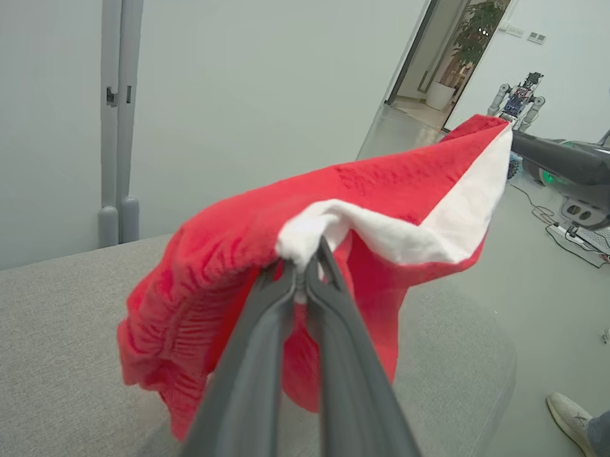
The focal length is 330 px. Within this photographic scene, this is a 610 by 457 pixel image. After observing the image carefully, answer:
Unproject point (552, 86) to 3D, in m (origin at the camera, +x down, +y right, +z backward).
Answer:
(-1.357, 2.361, -3.148)

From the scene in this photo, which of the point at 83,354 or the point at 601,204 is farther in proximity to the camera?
the point at 83,354

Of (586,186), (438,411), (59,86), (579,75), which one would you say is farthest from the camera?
(579,75)

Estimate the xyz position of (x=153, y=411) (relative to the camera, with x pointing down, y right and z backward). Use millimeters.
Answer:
(163, -135, -284)

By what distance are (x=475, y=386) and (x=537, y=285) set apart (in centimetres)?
138.4

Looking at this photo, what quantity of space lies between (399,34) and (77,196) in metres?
1.022

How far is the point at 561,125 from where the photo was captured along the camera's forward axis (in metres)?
3.141

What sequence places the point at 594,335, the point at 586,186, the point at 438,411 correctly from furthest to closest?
the point at 594,335, the point at 438,411, the point at 586,186

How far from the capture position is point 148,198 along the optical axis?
0.745 metres

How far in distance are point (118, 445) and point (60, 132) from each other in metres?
0.510

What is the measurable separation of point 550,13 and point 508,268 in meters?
2.981

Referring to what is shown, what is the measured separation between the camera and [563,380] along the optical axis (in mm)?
1072

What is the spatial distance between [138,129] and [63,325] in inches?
17.52

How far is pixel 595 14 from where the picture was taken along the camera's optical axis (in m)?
2.826

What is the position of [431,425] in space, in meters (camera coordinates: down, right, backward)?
(0.235, 0.150, -0.395)

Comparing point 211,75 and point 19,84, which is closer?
point 19,84

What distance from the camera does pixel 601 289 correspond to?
5.835 ft

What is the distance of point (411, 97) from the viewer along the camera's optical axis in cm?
480.0

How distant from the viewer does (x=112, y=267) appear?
0.403 meters

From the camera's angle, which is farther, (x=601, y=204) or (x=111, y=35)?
(x=111, y=35)

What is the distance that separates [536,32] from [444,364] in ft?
13.091

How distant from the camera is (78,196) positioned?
61.2 cm

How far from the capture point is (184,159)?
2.476 ft
